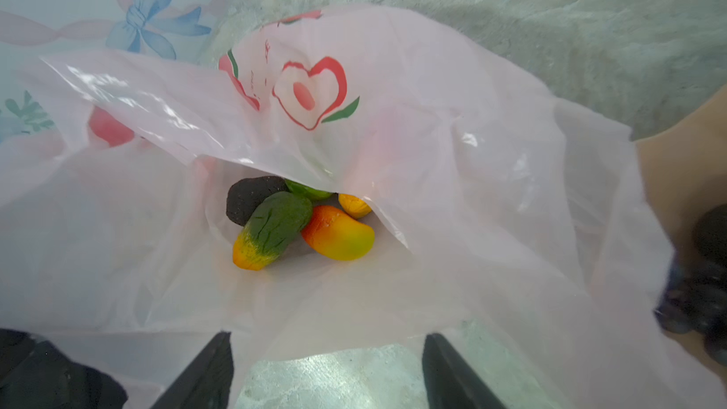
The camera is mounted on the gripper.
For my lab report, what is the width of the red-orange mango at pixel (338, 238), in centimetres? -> about 4.3 cm
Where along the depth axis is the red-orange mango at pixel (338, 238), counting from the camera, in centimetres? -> about 27.7 cm
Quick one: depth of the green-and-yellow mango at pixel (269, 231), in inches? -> about 10.4 in
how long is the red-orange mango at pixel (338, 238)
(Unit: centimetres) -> about 6.3 cm
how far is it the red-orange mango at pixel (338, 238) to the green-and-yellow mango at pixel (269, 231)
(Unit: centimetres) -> about 6.3 cm
